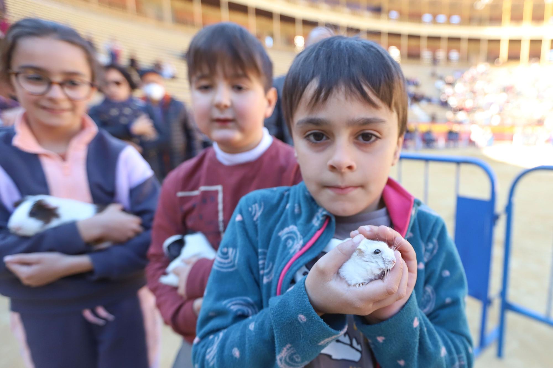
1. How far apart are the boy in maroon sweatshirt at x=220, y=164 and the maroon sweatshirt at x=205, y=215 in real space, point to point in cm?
10.6
